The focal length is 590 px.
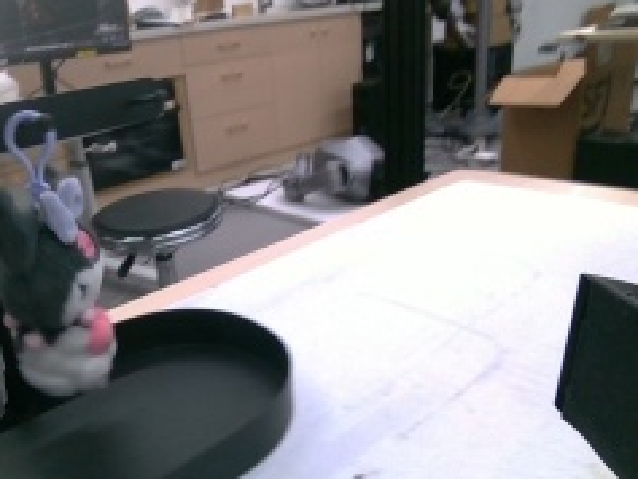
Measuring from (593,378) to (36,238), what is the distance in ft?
0.93

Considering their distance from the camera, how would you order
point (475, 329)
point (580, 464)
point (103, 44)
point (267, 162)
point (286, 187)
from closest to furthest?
1. point (580, 464)
2. point (475, 329)
3. point (103, 44)
4. point (286, 187)
5. point (267, 162)

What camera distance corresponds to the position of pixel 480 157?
139.52 inches

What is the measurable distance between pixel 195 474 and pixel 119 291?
1829 mm

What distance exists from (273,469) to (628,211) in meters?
0.49

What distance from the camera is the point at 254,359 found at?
0.40 metres

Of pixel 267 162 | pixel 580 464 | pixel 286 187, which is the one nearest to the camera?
pixel 580 464

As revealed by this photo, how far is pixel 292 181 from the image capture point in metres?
2.89

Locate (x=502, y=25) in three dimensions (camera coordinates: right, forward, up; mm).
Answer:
(1085, 3832, 1299)

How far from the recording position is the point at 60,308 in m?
0.31

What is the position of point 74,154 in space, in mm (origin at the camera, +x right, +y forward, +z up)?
(-863, 1965, 302)

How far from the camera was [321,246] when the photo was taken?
1.967 feet

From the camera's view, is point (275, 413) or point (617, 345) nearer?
point (617, 345)

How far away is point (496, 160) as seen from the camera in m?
3.46

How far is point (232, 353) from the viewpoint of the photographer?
1.342 ft

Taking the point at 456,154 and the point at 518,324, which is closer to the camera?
the point at 518,324

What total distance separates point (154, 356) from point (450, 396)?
0.20 metres

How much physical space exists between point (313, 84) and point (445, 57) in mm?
927

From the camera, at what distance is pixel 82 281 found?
0.31 meters

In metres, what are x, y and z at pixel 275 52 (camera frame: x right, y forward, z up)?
(-0.256, 3.358, 1.059)

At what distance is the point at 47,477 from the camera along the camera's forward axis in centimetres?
29.8

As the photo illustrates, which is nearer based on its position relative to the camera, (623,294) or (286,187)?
(623,294)
